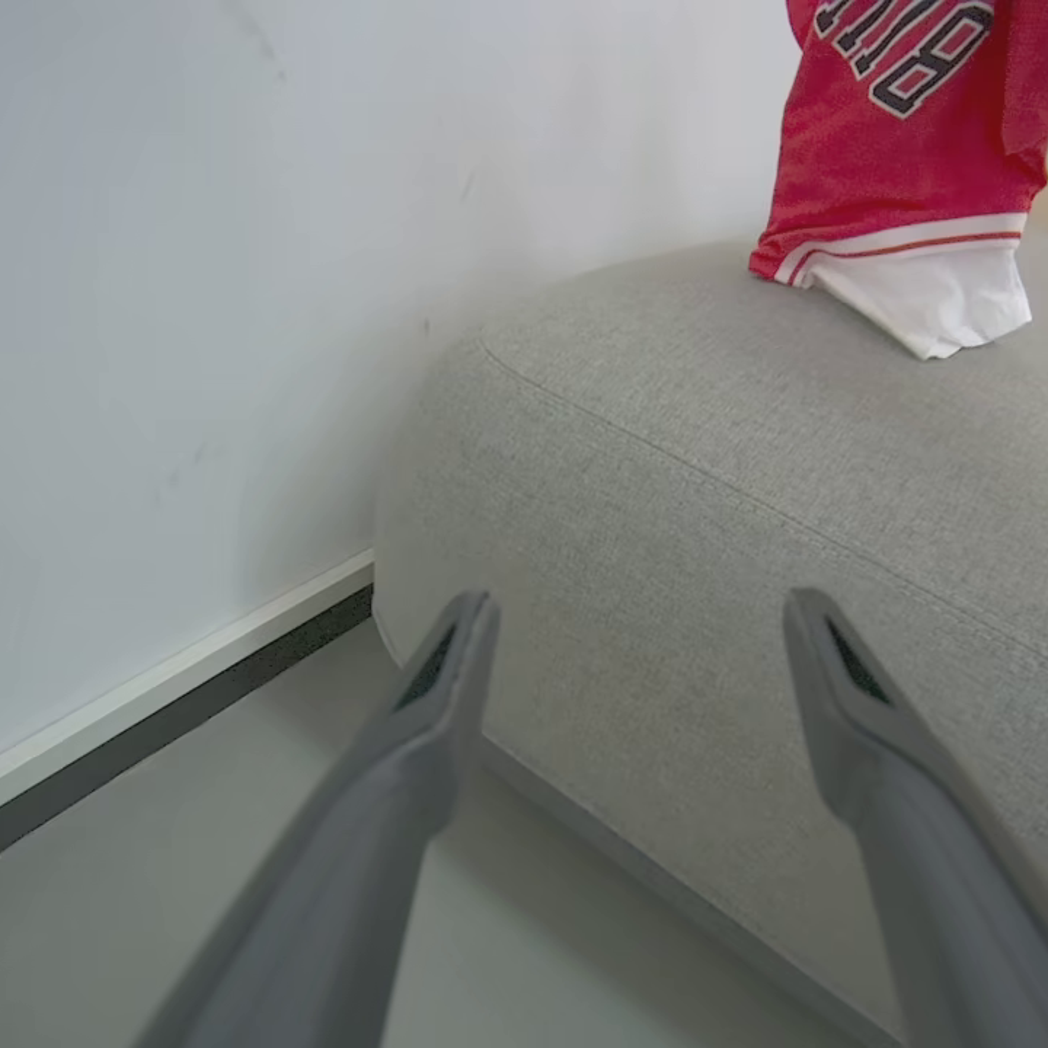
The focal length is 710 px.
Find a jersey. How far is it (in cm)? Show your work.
Location: (913, 133)
Edges: (779, 147), (1045, 186)
Apparent size = √((1045 − 779)² + (186 − 147)²) = 269 px
Real size ≈ 14.3 cm
Distance = focal length × real size ÷ apparent size = 710 × 14.3 ÷ 269 = 37.7 cm
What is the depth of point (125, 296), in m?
0.340
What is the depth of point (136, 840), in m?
0.448
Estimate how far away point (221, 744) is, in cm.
51.4
